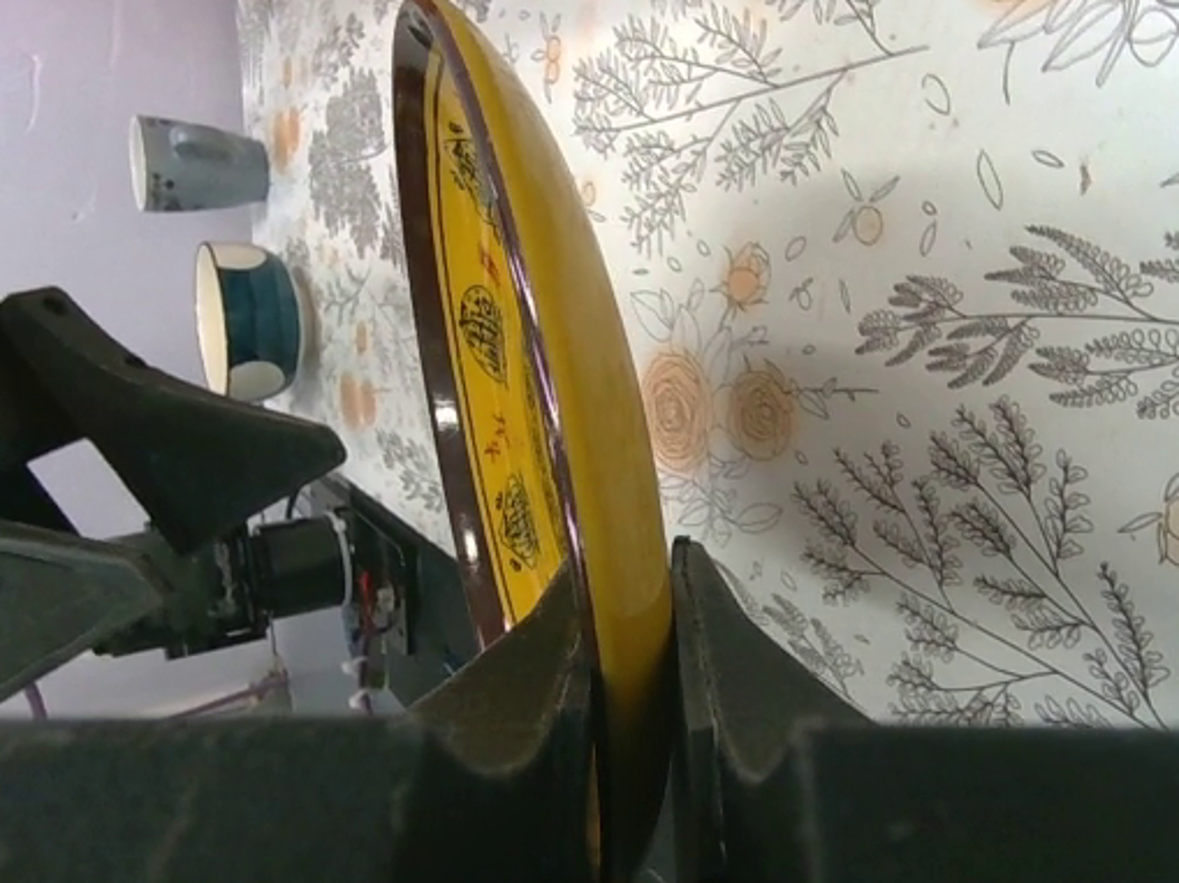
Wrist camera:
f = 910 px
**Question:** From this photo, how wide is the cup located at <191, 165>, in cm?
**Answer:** around 6.0 centimetres

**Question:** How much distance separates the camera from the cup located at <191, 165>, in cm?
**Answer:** around 66.0 centimetres

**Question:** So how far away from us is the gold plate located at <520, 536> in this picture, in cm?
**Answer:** around 20.9 centimetres

